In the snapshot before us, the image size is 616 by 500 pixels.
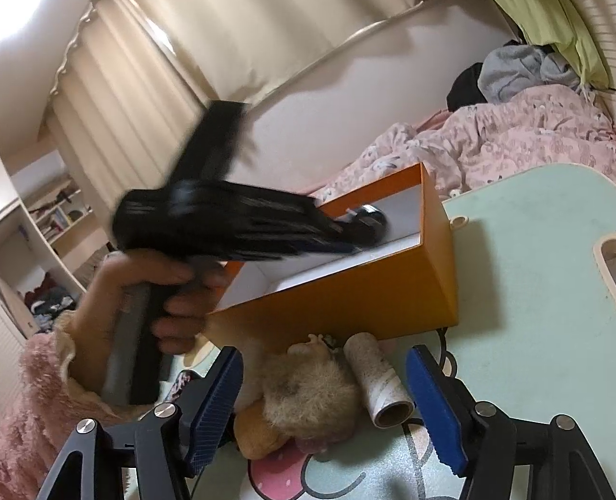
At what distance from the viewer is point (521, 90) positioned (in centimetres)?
73.0

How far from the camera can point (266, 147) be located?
1.565m

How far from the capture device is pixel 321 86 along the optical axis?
1.285 metres

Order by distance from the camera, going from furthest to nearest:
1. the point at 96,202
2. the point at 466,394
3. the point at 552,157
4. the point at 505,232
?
the point at 96,202, the point at 552,157, the point at 505,232, the point at 466,394

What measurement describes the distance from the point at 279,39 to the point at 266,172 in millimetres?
761

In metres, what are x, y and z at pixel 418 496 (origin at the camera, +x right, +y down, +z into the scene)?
(0.052, 0.117, 0.097)

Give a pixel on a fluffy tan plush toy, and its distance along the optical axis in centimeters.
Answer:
[309, 398], 13.8 centimeters

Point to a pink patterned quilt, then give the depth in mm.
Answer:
(506, 139), 622 mm

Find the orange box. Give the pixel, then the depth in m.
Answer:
[347,293], 0.183 m

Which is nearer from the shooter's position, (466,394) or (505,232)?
(466,394)

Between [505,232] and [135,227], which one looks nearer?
[135,227]

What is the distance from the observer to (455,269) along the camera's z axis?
212 millimetres

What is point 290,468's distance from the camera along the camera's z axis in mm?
153

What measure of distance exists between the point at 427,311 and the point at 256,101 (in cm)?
152.4

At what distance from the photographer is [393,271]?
0.161 m

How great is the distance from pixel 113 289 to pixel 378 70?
1.392 meters

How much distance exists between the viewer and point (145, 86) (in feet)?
4.677

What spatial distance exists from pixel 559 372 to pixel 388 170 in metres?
0.585

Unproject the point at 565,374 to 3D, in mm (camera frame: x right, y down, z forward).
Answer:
(128, 59, 95)

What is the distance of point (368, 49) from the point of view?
43.56 inches

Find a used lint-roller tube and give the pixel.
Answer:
(379, 379)
